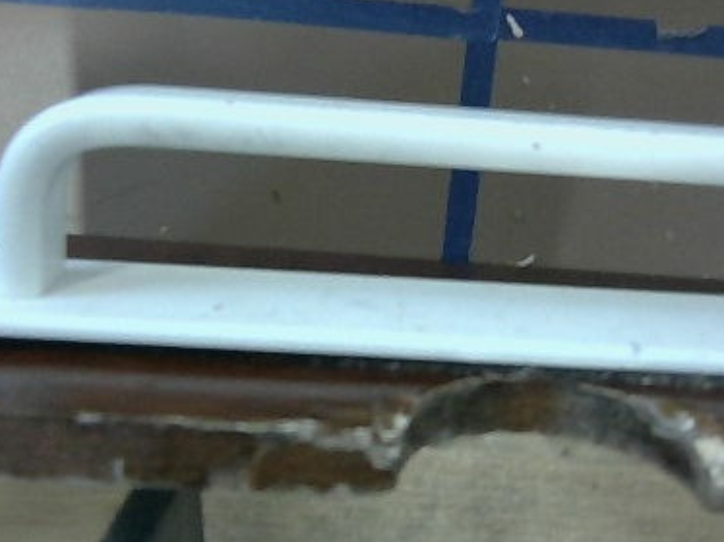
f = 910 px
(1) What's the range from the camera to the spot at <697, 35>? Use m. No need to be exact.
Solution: It's roughly 0.28 m from the lens.
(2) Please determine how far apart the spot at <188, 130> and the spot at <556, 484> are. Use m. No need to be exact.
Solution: About 0.13 m apart.
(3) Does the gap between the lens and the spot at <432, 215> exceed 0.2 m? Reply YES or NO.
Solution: YES
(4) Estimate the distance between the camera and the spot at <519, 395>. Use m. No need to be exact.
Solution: I'd estimate 0.11 m.
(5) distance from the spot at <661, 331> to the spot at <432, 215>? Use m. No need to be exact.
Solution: The distance is about 0.19 m.
